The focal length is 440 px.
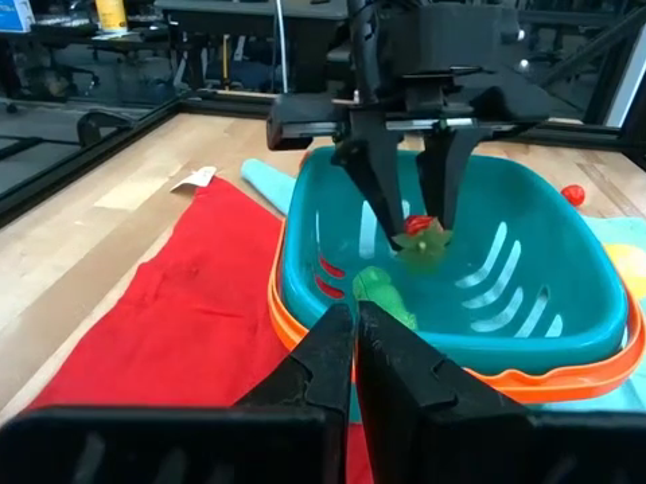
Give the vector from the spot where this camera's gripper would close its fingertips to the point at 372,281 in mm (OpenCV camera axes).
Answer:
(26, 7, 188)

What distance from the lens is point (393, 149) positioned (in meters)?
0.27

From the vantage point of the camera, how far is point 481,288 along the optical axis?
33.7cm

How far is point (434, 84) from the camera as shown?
27.4 centimetres

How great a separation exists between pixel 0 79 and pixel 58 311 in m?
4.16

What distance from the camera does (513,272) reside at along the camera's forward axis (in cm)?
30.6

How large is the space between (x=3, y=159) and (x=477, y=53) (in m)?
3.04

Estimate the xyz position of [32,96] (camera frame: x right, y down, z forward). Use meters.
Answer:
(-2.389, -1.203, 3.515)

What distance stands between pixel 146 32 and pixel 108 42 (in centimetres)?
16.0

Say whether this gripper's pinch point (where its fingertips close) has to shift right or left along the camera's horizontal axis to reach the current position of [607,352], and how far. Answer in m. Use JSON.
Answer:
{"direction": "right", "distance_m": 0.107}

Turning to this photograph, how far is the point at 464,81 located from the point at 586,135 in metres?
0.52

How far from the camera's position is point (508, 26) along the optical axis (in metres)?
0.23

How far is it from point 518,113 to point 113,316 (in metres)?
0.30

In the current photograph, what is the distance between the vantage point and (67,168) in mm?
476

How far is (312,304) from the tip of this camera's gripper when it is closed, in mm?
72

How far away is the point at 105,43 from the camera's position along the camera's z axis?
180.6 centimetres

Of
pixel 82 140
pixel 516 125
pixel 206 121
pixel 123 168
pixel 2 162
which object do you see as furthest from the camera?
pixel 2 162

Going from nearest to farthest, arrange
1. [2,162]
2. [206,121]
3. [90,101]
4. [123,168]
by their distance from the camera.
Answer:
[123,168], [206,121], [2,162], [90,101]

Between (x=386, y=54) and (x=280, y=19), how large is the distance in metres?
0.77

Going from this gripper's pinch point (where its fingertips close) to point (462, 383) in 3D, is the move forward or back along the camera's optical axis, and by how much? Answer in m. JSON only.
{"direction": "back", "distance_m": 0.045}

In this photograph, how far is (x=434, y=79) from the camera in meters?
0.27

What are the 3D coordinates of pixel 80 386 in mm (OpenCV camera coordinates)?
(-136, 81, 238)

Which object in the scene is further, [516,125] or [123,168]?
[123,168]

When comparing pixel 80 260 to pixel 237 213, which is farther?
pixel 237 213

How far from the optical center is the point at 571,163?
61.7 centimetres

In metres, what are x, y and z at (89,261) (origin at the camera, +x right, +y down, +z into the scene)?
(-0.189, 0.016, 0.346)

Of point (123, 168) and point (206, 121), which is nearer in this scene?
point (123, 168)
